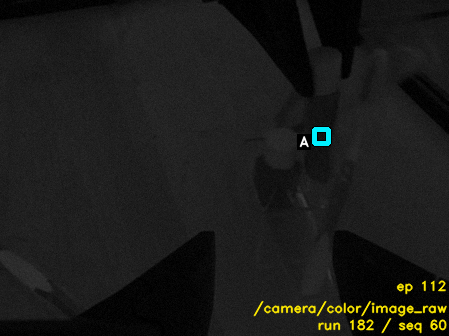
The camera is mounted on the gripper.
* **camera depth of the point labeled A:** 10 inches
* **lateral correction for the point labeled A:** Right
